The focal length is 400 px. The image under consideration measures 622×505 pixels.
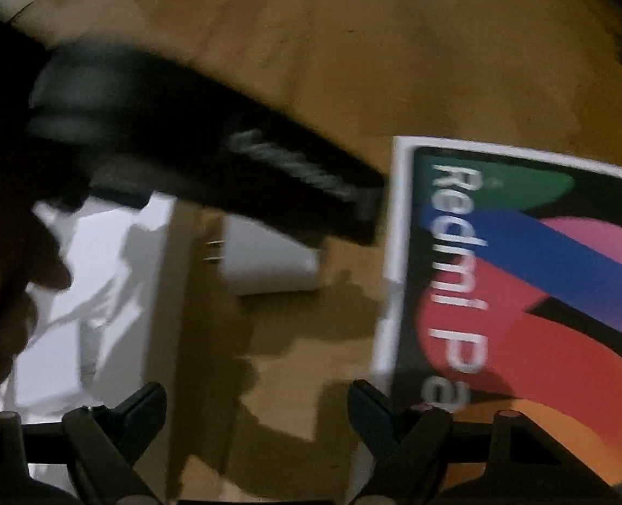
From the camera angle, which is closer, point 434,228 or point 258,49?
point 434,228

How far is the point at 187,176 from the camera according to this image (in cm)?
10.4

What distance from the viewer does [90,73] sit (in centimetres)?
8.8

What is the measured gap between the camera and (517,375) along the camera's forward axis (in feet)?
0.564

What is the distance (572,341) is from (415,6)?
48.4cm

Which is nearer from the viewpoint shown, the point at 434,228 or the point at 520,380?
the point at 520,380

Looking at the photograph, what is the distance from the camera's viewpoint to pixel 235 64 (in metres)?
0.440

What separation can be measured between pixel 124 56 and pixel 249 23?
49.7 cm

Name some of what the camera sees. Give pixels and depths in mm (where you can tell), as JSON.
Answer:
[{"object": "box", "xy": [528, 311], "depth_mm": 188}, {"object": "tray", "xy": [109, 300]}, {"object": "charger", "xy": [267, 263]}]

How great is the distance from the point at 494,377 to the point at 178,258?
0.211 m

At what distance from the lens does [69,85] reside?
8.7 cm

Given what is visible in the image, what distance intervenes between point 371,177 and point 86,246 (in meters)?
0.250

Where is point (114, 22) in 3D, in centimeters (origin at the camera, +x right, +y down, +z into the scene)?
(-37.7, -48.7, 66.2)

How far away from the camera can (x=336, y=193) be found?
0.134m

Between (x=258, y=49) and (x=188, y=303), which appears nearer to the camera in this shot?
(x=188, y=303)

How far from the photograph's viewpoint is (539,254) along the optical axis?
0.672 ft

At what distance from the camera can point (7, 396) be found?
21.6 cm

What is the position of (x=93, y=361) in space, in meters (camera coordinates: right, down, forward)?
(-0.141, 0.069, 0.230)
